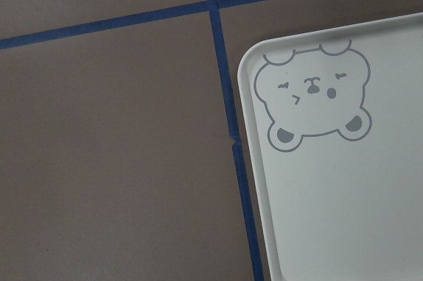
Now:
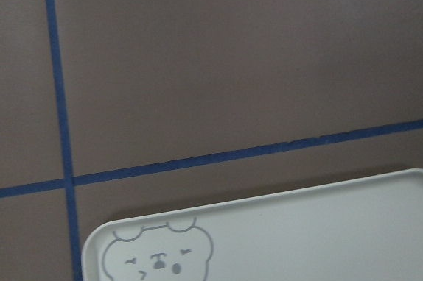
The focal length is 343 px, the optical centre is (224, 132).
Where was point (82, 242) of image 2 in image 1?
[233, 64]
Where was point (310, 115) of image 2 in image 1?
out of view
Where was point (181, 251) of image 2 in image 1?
[336, 76]
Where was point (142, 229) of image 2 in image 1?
[294, 52]
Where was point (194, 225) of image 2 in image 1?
[349, 48]
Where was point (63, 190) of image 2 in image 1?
[207, 13]
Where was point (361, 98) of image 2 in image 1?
out of view
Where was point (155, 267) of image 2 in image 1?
[308, 91]
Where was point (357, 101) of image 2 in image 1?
out of view
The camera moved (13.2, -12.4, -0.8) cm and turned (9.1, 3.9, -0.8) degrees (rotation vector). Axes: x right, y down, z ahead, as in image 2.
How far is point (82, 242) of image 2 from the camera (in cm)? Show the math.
Same point in image 1: (233, 64)
Lens distortion: small
Without the rotation = (233, 64) rotated by (-9.1, -3.9, 0.8) degrees = (210, 119)
Parallax in x = 210 - 82 = 128 px
Pixels from centre = 210 - 224 = -14 px
Depth = (focal length * move right - pixels from centre * move ahead) / parallax = (343 * 13.2 - (-14) * (-0.8)) / 128 = (4527.6 - 11.2) / 128 = 4516.4 / 128 = 35.3 cm
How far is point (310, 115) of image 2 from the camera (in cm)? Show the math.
Same point in image 1: out of view, so can't triangulate
Depth ≈ 37.6 cm
